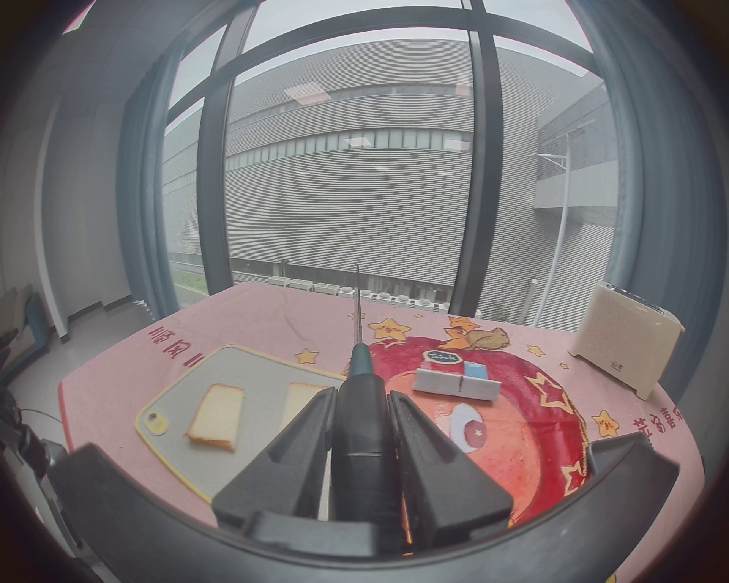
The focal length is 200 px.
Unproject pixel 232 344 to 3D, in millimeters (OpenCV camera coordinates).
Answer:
(-227, 92, 299)

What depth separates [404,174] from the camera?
2.410ft

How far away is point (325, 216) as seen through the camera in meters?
0.899

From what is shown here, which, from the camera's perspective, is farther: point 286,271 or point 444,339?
point 286,271

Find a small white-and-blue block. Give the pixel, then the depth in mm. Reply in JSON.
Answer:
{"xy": [457, 381], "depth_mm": 232}

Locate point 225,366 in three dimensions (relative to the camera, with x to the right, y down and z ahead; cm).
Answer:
(-20.8, 11.3, 25.1)

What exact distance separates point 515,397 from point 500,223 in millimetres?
689

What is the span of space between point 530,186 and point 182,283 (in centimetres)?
255.5

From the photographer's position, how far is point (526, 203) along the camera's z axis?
60.6 centimetres

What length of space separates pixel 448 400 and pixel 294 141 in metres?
1.135

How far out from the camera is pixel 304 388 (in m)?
0.233

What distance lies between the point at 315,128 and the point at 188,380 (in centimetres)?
103.1

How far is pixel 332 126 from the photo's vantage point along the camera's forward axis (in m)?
0.725

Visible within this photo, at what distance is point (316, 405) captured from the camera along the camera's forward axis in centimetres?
7.1

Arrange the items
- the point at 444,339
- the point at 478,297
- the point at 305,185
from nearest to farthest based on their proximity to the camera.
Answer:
the point at 444,339
the point at 478,297
the point at 305,185

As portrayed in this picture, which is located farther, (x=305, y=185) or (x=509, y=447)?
(x=305, y=185)

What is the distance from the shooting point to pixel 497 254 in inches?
27.83

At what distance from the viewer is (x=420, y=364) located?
0.294m
